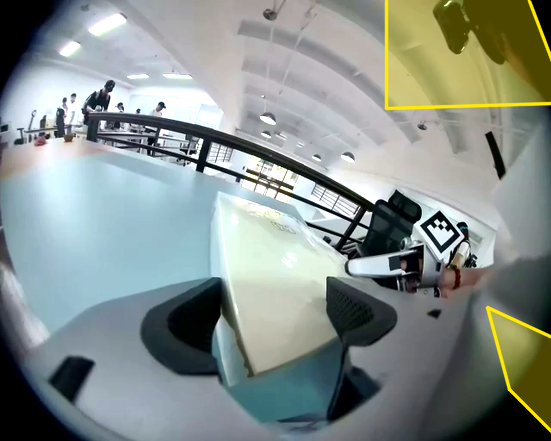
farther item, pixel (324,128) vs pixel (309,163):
Pixel (309,163).
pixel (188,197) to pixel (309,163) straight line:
7.25 m.
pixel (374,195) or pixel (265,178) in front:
Pixel (374,195).
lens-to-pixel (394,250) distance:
0.80 m.
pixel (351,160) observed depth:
3.75 m.
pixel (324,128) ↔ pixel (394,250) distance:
5.15 m.
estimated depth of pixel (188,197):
0.37 m.
